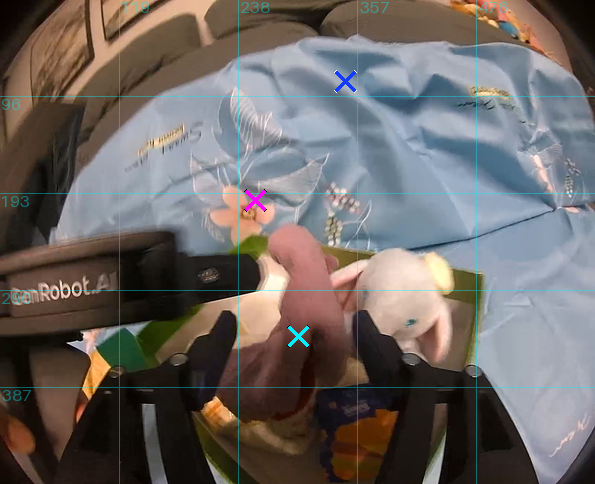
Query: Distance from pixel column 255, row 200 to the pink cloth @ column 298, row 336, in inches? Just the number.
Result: 8.4
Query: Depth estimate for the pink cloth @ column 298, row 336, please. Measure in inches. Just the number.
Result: 4.2
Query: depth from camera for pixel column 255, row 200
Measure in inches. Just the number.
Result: 11.1
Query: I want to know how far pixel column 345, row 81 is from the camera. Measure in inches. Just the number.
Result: 8.6
